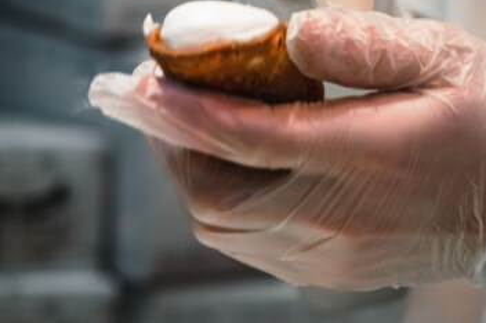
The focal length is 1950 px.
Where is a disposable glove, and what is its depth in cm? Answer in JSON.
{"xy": [363, 155], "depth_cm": 68.0}
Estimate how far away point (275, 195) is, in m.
0.675
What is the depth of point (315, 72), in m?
0.668
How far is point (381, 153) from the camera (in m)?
0.684
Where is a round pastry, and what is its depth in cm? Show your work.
Pixel: (229, 51)
Endpoints: (144, 22), (322, 84)
Apparent span = √((322 − 144)² + (84 − 22)²) = 188 px
Physical span ≈ 6.4 cm
Depth = focal length × physical span ÷ apparent span = 1950 × 6.4 ÷ 188 = 66.4 cm
